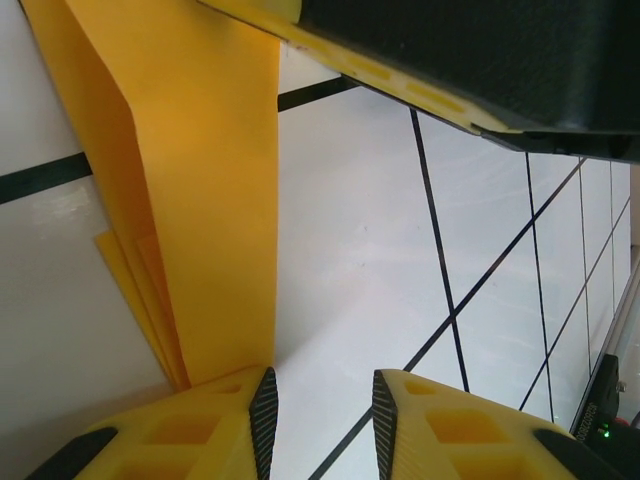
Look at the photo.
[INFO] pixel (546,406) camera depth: 266 millimetres
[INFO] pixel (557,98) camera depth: 43 millimetres
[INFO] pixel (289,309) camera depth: 103 millimetres
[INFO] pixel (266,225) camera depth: 95 millimetres
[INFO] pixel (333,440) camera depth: 118 millimetres
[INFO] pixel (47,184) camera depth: 65 millimetres
